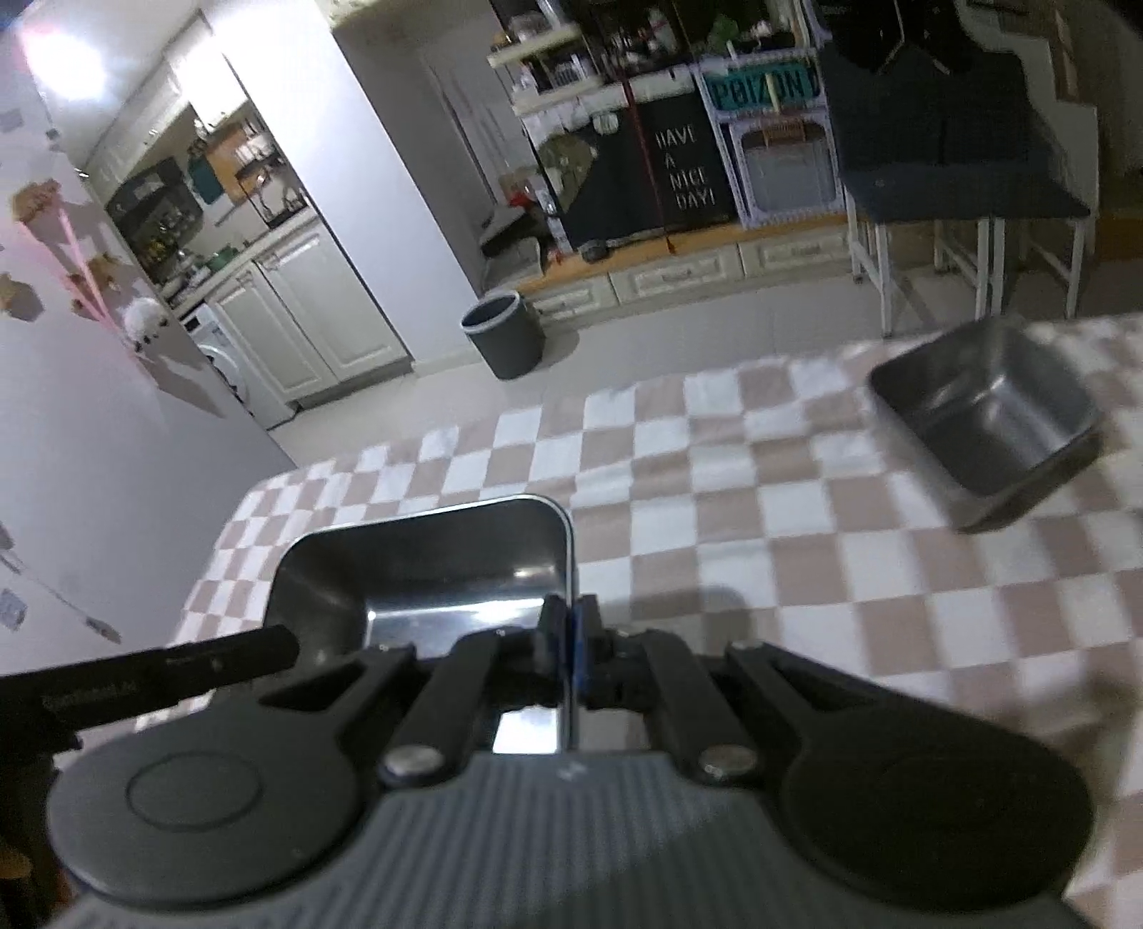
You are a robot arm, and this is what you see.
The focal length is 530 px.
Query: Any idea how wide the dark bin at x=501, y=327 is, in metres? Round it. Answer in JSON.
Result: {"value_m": 0.24}
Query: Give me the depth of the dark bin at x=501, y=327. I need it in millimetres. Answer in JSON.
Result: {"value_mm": 1831}
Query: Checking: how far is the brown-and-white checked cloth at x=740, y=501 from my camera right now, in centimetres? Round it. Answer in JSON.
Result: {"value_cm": 30}
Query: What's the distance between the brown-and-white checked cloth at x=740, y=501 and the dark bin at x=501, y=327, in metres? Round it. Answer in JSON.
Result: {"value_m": 1.68}
